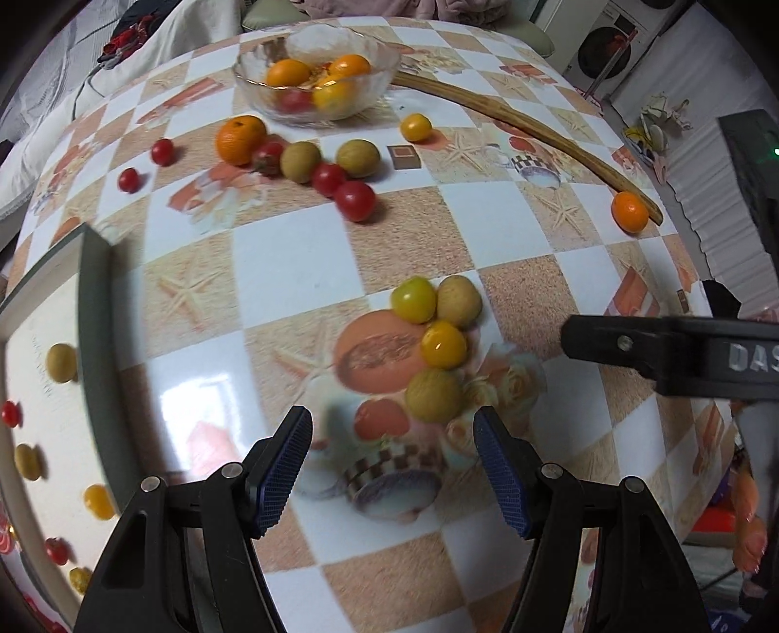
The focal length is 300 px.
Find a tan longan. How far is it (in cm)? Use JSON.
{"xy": [434, 395], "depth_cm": 12.6}
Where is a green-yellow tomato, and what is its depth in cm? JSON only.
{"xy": [414, 299], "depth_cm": 13.8}
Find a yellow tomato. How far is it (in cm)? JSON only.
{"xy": [415, 127], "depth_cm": 17.4}
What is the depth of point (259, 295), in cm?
14.5
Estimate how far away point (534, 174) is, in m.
0.199
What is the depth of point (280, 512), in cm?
7.5
